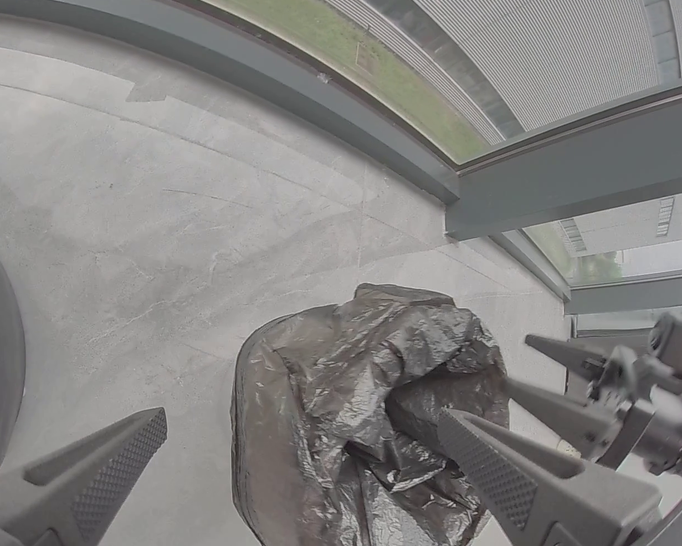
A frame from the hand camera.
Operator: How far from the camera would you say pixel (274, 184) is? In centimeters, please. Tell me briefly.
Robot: The z-distance from the camera to pixel (274, 184) is 38.0 centimetres.
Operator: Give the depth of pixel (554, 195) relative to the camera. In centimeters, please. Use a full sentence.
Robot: The distance from the camera to pixel (554, 195) comes out to 46.1 centimetres.
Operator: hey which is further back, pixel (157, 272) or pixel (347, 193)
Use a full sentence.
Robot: Comparing how far pixel (157, 272) and pixel (347, 193) are from the camera, the farther is pixel (347, 193).
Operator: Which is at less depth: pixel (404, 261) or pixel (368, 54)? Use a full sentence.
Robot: Between pixel (368, 54) and pixel (404, 261), the nearer to the camera turns out to be pixel (368, 54).
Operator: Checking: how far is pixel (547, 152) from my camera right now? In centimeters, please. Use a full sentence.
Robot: Seen from the camera, pixel (547, 152) lies at a depth of 48.1 centimetres.
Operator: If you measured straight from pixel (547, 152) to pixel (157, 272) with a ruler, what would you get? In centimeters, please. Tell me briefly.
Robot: The 3D distance between pixel (547, 152) and pixel (157, 272) comes to 67.7 centimetres.
